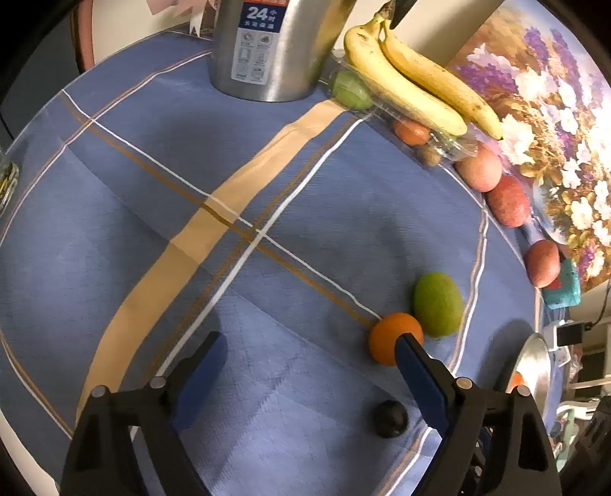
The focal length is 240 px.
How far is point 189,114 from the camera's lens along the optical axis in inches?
6.15

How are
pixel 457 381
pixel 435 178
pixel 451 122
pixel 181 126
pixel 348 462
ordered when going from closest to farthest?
pixel 457 381, pixel 348 462, pixel 181 126, pixel 451 122, pixel 435 178

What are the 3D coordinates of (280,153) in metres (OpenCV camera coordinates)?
(-0.023, -0.090, 0.169)

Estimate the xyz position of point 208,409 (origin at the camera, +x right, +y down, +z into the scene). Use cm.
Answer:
(-5.9, 8.3, 10.9)

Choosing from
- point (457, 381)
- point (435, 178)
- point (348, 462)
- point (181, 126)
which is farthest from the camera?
point (435, 178)

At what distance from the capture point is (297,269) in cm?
14.8

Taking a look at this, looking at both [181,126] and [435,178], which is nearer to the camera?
[181,126]

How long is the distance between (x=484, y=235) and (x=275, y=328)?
26.5cm

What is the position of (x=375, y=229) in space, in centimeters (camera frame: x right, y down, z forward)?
(5.1, -3.0, 17.5)

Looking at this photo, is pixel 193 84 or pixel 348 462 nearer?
pixel 348 462

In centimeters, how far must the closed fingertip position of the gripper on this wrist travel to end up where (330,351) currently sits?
2.4

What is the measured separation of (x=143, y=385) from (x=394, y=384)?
0.549 ft

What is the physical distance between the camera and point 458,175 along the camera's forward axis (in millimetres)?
247

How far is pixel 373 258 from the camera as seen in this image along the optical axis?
167 millimetres

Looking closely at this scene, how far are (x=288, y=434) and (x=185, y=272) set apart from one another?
0.386 feet

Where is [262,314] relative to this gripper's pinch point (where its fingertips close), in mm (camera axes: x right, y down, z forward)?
(-27, -7, 4)

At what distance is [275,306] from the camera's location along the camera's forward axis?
5.43 inches

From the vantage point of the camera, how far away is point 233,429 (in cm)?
11.0

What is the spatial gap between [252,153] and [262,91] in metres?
0.080

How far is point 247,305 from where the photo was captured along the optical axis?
133 millimetres

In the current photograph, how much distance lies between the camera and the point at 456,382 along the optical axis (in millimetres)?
69

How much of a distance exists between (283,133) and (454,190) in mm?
204

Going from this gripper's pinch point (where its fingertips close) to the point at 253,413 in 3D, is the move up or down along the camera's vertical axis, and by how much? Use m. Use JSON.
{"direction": "down", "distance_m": 0.051}

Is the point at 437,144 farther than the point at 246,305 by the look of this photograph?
Yes

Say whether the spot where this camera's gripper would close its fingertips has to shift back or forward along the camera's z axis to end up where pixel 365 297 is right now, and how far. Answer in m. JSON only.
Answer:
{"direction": "forward", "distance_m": 0.027}

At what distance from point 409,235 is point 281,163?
0.396ft

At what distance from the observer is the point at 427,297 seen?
15.0 centimetres
